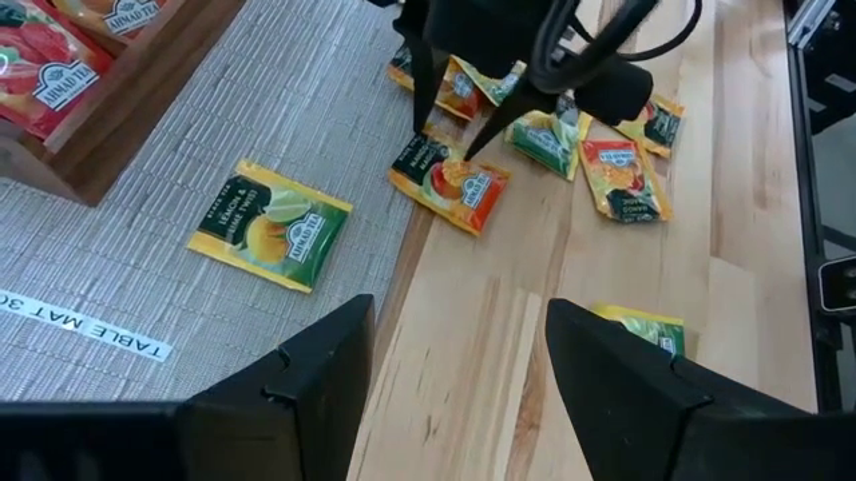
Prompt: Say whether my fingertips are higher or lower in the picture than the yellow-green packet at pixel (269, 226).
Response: lower

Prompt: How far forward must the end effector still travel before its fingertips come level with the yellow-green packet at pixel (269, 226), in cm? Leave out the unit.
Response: 15.5

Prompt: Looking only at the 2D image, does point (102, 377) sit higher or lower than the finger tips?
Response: lower

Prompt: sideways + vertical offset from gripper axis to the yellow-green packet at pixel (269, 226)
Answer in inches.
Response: left: 4.3 and down: 1.0

